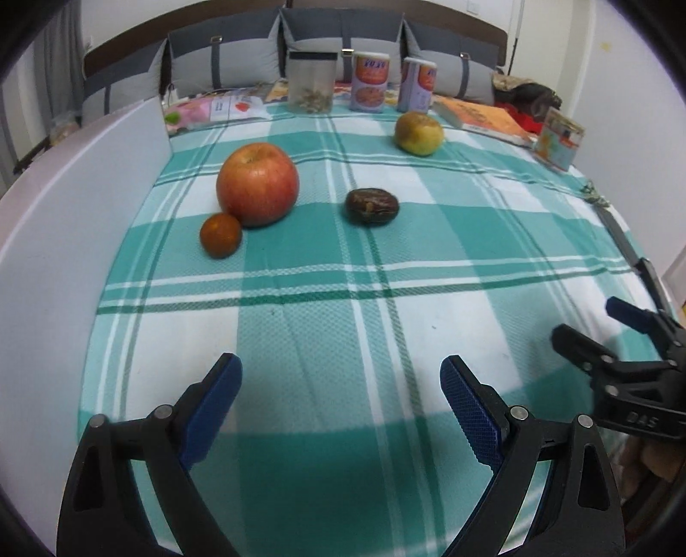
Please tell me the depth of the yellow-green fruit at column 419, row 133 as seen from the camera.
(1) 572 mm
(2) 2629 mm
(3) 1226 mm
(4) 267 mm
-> (4)
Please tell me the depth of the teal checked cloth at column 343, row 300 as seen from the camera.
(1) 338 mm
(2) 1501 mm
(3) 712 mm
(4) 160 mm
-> (4)
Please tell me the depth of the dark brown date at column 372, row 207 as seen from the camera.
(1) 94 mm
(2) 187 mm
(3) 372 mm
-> (2)
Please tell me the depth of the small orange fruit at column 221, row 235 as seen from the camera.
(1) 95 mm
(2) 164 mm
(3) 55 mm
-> (2)
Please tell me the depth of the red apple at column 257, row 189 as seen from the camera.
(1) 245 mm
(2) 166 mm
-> (2)
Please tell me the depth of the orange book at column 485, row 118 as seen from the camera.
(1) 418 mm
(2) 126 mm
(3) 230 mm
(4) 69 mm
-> (1)
